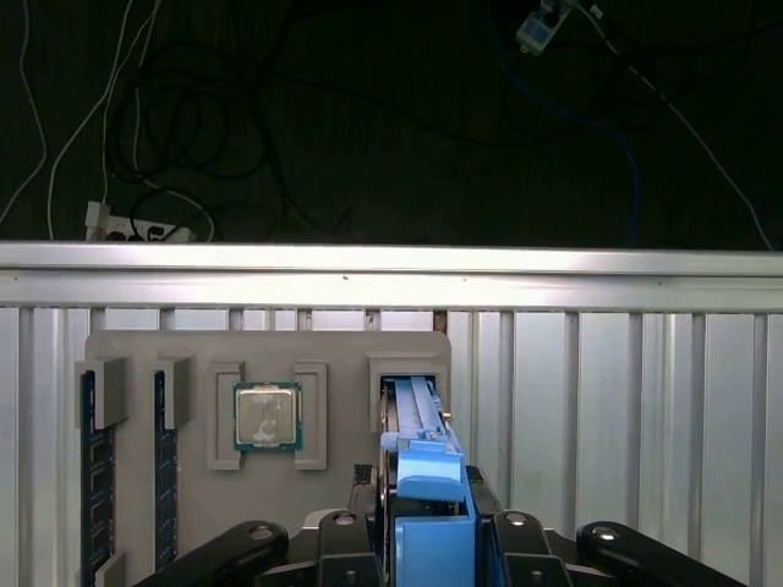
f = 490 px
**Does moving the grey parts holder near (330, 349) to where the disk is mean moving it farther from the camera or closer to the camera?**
closer

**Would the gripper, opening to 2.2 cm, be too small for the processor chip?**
yes

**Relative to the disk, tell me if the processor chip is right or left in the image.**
left

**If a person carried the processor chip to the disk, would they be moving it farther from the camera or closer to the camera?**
closer

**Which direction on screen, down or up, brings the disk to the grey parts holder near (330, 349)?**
up

